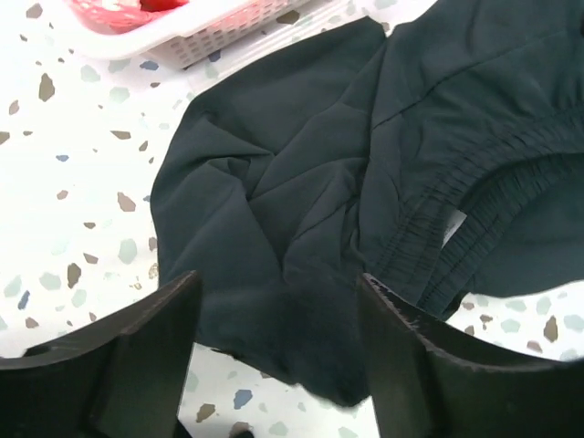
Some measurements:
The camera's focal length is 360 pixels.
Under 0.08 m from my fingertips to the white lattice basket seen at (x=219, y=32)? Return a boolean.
False
